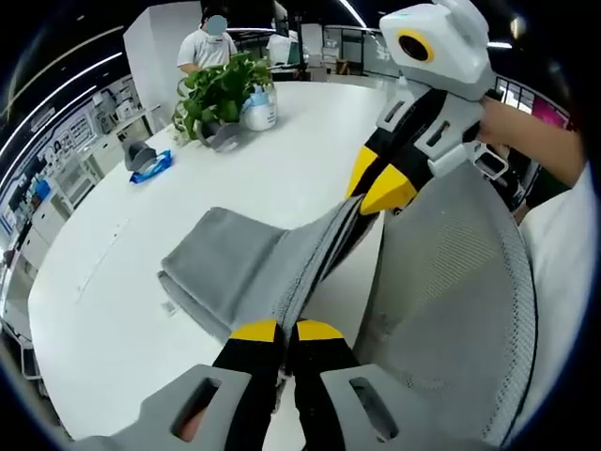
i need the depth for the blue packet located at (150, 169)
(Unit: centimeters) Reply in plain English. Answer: The distance from the camera to the blue packet located at (150, 169) comes out to 51.4cm.
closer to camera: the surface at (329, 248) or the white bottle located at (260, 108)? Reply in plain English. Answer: Of the surface at (329, 248) and the white bottle located at (260, 108), nearest the camera position is the surface at (329, 248).
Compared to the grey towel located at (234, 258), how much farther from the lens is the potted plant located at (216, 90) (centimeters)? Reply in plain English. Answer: Subtracting the depth of the grey towel located at (234, 258) from that of the potted plant located at (216, 90) gives 16.9cm.
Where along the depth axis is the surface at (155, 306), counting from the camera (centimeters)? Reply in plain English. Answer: The depth of the surface at (155, 306) is 26.1cm.
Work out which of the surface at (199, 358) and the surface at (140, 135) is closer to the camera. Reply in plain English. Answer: When the surface at (199, 358) and the surface at (140, 135) are compared by distance to the camera, the closer is the surface at (199, 358).
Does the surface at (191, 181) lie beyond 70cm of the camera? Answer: No
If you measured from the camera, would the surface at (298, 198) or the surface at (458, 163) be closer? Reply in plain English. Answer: Of the two, the surface at (298, 198) and the surface at (458, 163), the one nearest the camera is the surface at (458, 163).
